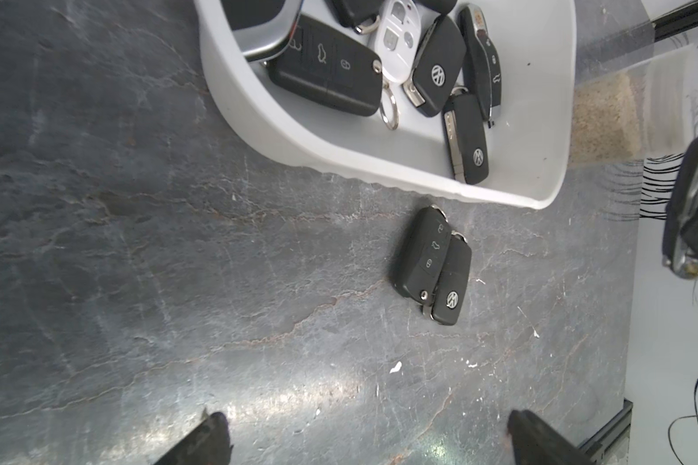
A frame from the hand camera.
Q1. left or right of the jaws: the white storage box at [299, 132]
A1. Left.

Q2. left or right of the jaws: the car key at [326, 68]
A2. Left.

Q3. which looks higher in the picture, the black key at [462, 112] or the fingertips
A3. The black key at [462, 112].

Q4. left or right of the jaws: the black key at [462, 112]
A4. Right.

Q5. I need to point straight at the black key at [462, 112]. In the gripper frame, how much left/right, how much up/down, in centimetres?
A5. Right by 7.0cm, up by 7.8cm.

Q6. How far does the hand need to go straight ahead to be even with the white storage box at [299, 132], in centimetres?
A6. About 4.1cm.

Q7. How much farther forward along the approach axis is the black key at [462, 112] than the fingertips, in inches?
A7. About 7.2in.

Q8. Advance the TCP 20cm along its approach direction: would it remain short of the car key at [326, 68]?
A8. Nope.

